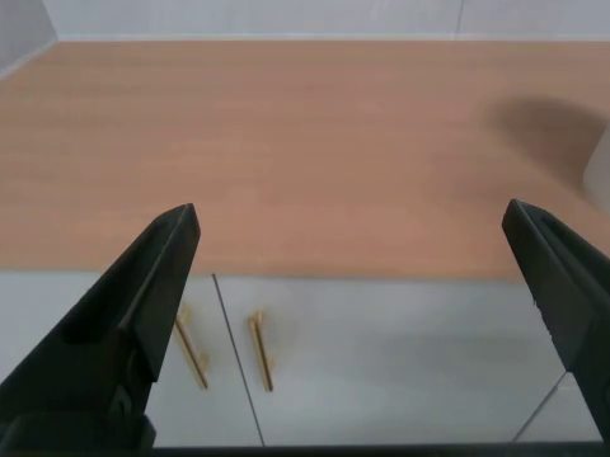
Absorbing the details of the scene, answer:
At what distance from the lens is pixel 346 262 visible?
0.36 metres

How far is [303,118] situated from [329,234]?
0.22m

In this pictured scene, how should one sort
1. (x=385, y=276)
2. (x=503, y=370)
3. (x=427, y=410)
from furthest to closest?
1. (x=427, y=410)
2. (x=503, y=370)
3. (x=385, y=276)

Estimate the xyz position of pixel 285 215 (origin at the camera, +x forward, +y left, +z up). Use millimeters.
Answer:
(404, 18, 13)

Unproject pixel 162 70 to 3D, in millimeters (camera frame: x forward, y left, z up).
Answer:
(681, 232, 258)

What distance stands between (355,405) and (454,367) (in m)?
0.18

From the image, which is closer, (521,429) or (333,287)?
(333,287)

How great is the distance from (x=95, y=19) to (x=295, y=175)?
2.102 ft

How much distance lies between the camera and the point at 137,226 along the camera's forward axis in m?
0.40

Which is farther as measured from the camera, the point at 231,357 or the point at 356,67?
the point at 356,67

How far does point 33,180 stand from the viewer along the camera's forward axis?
1.548 feet

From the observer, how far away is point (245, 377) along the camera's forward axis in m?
0.54

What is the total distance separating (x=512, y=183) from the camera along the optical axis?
1.386 ft

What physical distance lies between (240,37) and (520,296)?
0.68 metres

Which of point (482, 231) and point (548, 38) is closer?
point (482, 231)

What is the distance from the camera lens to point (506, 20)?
0.74 m

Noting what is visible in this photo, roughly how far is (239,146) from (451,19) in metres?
0.52

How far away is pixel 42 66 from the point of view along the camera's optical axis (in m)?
0.72

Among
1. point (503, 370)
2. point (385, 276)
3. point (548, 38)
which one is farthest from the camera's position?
point (548, 38)

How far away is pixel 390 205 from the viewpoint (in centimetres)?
40.7

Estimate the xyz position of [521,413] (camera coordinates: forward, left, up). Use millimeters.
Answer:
(586, -321, -274)

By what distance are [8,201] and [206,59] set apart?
39.9 centimetres

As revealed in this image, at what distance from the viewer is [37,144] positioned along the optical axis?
0.53m
